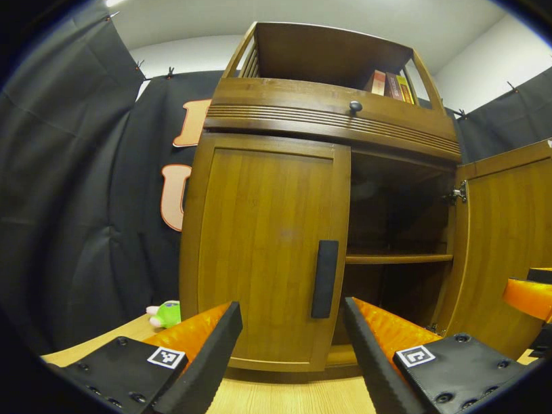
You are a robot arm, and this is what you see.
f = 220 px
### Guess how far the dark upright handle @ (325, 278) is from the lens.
Roughly 0.314m.

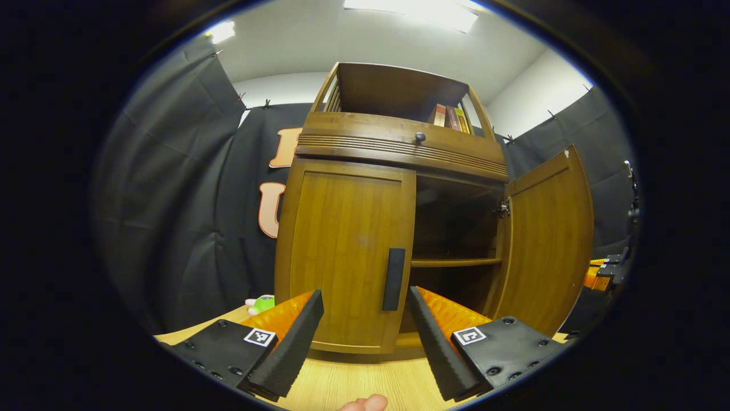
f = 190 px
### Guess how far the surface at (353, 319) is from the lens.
Roughly 0.330m.

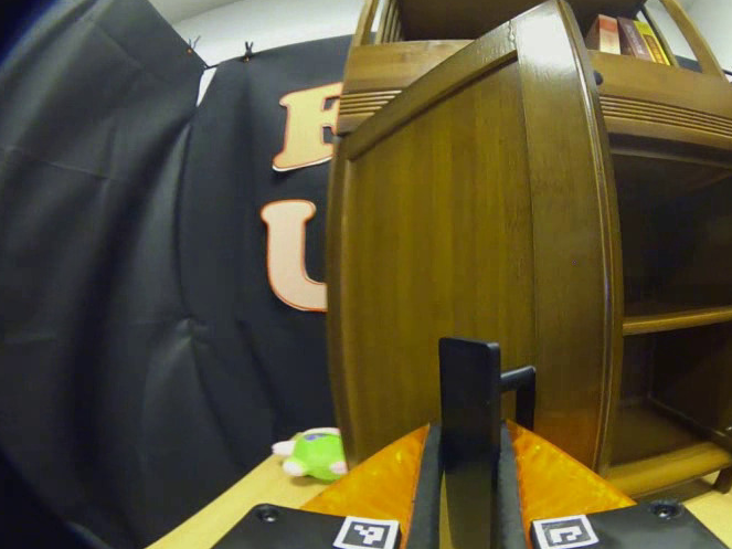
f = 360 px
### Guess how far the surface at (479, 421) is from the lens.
Roughly 0.109m.

